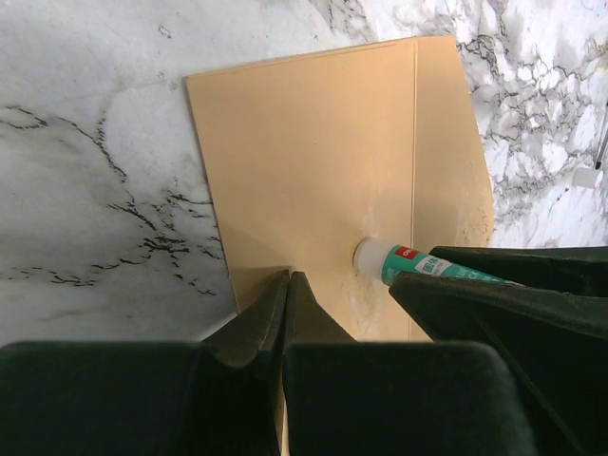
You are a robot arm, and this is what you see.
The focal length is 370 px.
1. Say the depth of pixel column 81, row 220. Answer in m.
around 0.10 m
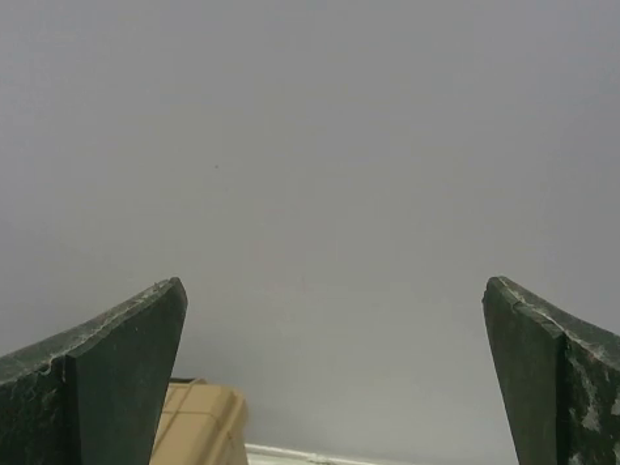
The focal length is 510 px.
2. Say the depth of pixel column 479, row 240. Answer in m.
around 0.61 m
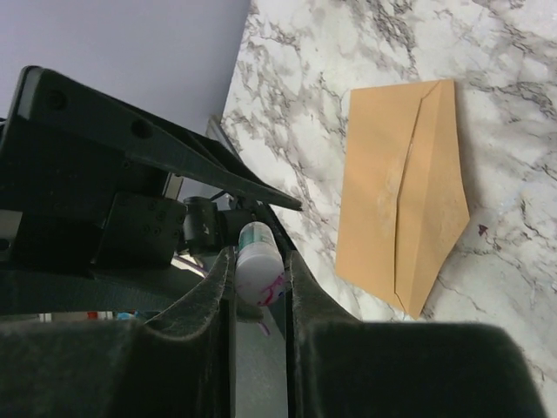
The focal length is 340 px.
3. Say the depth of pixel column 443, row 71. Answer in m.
around 0.29 m
